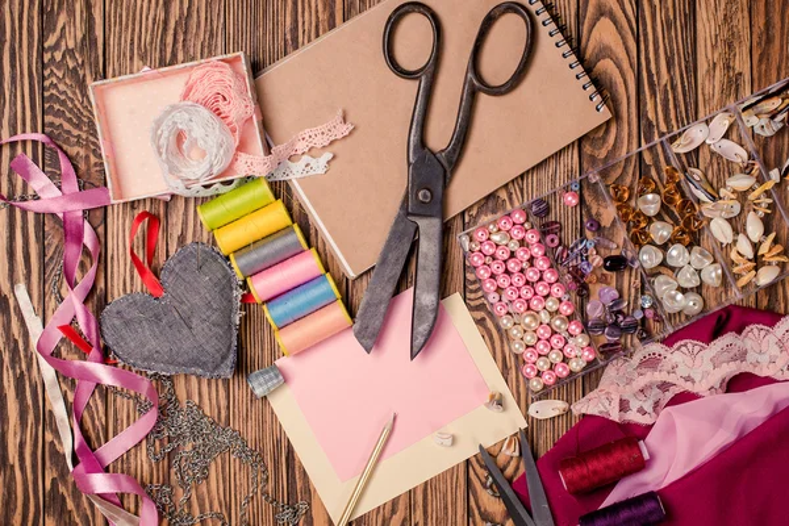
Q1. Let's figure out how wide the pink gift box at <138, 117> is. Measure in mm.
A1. 127 millimeters

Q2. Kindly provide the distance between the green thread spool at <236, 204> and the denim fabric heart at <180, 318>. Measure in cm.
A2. 10 centimeters

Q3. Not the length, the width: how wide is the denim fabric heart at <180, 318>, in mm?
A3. 110 millimeters

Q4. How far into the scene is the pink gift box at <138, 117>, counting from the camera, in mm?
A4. 891 millimeters

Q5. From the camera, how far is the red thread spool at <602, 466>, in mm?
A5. 875 millimeters

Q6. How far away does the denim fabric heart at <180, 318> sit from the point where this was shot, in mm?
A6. 895 millimeters

